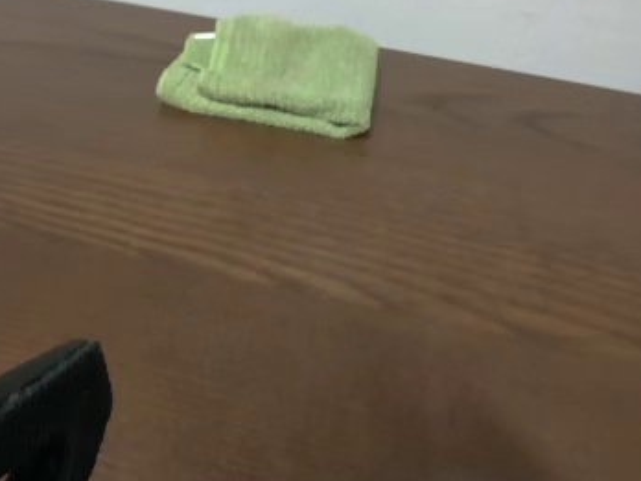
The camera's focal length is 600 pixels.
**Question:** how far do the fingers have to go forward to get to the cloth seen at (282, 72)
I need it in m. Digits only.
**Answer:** 0.395

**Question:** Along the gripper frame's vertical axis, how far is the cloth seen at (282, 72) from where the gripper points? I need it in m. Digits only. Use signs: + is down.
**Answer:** 0.074

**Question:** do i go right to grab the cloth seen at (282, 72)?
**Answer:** No

